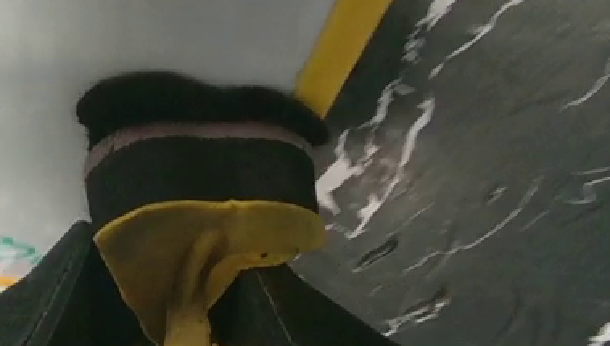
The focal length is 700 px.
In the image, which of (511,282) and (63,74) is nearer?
(63,74)

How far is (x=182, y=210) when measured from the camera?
116mm

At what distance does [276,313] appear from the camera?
0.309 ft

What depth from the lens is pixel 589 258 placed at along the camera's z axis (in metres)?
0.197

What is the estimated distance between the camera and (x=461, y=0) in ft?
0.556

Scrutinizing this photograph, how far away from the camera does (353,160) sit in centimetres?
18.9

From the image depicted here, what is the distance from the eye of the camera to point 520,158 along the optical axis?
18.6 centimetres

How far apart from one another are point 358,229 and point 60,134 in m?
0.092

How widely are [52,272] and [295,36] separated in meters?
0.058

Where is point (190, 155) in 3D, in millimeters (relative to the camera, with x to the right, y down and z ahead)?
(-21, -3, 122)

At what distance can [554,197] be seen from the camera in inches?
7.48

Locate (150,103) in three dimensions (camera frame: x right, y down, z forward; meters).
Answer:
(-0.030, -0.013, 0.131)

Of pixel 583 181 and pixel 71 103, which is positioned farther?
pixel 583 181

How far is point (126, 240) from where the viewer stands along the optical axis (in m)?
0.117

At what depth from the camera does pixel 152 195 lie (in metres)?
0.117

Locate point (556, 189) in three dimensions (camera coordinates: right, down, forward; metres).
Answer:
(0.061, 0.004, 0.189)

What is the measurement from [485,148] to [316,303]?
0.321 ft

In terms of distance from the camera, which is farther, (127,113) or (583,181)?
(583,181)

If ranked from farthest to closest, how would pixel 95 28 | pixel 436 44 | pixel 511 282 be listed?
pixel 511 282 > pixel 436 44 > pixel 95 28

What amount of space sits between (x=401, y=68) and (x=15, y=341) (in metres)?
0.123

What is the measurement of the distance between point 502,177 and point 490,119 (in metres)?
0.016

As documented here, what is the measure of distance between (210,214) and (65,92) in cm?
3.7

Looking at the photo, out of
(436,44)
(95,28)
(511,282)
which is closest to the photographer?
(95,28)
